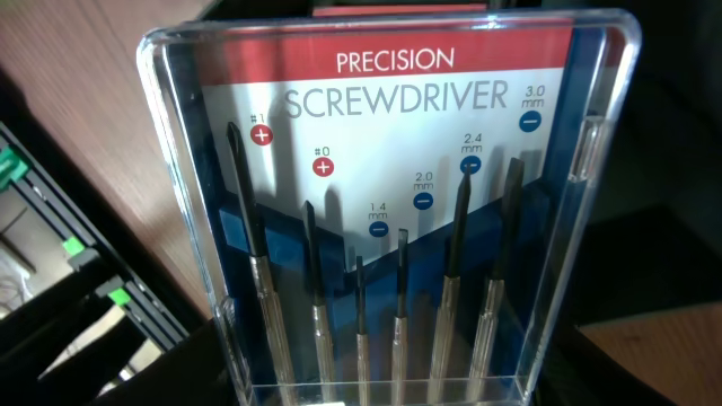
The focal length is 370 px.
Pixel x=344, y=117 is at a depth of 6.1 centimeters.
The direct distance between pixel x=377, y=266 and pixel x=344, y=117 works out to 3.1 centimeters.
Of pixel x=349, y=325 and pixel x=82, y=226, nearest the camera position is pixel x=349, y=325.
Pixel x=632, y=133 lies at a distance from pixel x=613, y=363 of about 17.1 centimeters.
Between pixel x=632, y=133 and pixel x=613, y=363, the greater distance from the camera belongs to pixel x=632, y=133.
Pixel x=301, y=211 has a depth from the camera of 6.9 centimeters.
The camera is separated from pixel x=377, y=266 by 7.4 centimeters.
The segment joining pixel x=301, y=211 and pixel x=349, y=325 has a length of 2.9 centimeters.
